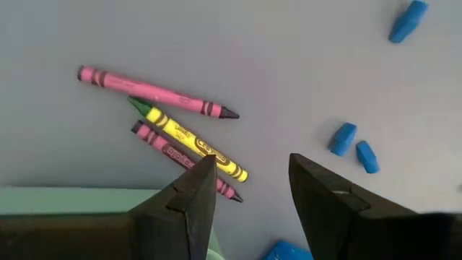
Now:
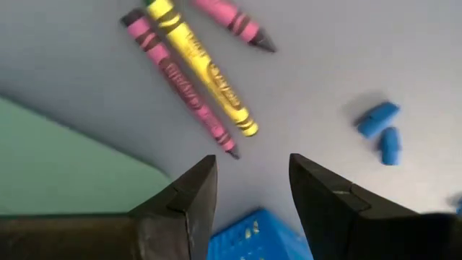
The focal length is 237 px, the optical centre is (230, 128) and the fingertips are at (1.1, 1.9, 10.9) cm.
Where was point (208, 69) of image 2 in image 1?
[196, 143]
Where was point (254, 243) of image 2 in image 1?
out of view
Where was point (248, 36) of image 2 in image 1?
[216, 114]
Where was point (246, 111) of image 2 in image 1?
[234, 164]
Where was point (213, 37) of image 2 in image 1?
[193, 122]
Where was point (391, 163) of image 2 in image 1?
[374, 170]
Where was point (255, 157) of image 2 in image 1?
[256, 196]
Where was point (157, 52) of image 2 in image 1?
[158, 142]
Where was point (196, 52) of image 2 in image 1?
[184, 135]
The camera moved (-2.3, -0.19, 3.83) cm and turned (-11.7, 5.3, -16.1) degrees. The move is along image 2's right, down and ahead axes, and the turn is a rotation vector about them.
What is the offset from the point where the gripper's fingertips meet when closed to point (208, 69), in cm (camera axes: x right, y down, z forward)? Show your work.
Same point in image 1: (196, 143)
Lens distortion: small
Corrected for the turn = (196, 143) rotated by (11.7, -5.3, 16.1) degrees = (177, 81)
Disparity in x = 177 - 208 = -31 px
Pixels from centre = 177 - 230 = -53 px
Depth = (focal length × move right - pixels from centre × move ahead) / disparity = (237 × (-2.3) - (-53) × 3.83) / (-31) = (-545.1 - (-202.99)) / (-31) = -342.11 / (-31) = 11.0 cm
Right of the camera = (x - centre x) × depth / focal length = (208 - 230) × 11.0 / 237 = -1.0 cm
Down from the camera = (y - centre y) × depth / focal length = (69 - 128) × 11.0 / 237 = -2.7 cm
Offset = (right, down, depth) - fingertips = (-1.0, -2.7, 11.0) - (1.1, 1.9, 10.9) = (-2.1, -4.6, 0.1) cm
Between the fingers? no
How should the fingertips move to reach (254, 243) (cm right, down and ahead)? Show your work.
Same point in image 1: out of view, so can't triangulate
Depth ≈ 15.3 cm
Right of the camera = (x - centre x) × depth / focal length = (254 - 230) × 15.3 / 237 = 1.5 cm
Down from the camera = (y - centre y) × depth / focal length = (243 - 128) × 15.3 / 237 = 7.4 cm
Offset = (right, down, depth) - fingertips = (1.5, 7.4, 15.3) - (1.1, 1.9, 10.9) = (0.4, 5.5, 4.4) cm
Between the fingers? no
